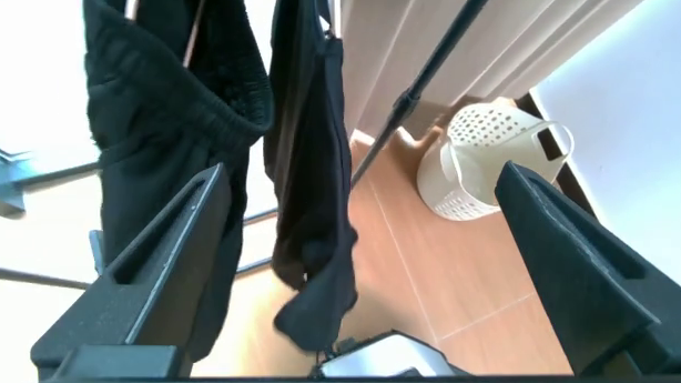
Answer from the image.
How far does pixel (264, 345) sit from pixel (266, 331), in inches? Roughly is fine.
2 in
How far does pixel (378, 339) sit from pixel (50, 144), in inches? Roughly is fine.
50 in
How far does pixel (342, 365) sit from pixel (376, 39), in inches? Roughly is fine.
33 in
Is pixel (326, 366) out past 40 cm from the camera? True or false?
True
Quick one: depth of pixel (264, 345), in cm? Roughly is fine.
118 cm
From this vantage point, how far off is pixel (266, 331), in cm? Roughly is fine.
119 cm
